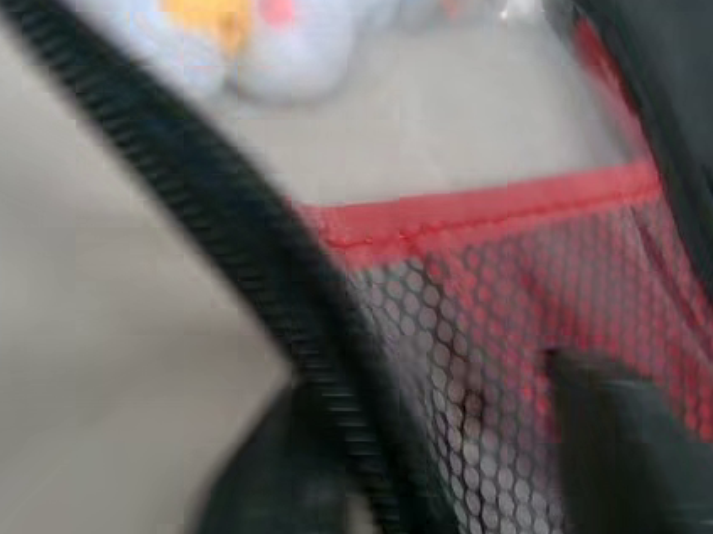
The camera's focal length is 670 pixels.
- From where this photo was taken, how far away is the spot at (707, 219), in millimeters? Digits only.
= 141
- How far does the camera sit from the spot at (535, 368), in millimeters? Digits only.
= 104
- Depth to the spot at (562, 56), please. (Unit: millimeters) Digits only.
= 178
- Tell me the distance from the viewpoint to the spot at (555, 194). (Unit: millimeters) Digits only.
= 131
